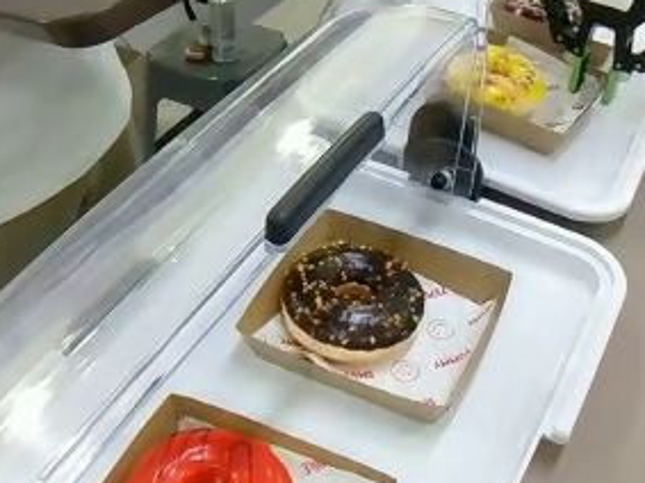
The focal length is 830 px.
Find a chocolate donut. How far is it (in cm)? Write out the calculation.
Pixel: (349, 297)
Edge pixels: (281, 301), (422, 301)
Span in pixels = 422 − 281 = 141 px
True span ≈ 9.0 cm
Depth = focal length × true span ÷ span in pixels = 830 × 9.0 ÷ 141 = 53.0 cm
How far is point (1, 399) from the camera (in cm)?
28.8
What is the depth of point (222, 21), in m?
1.600
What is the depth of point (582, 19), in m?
0.655
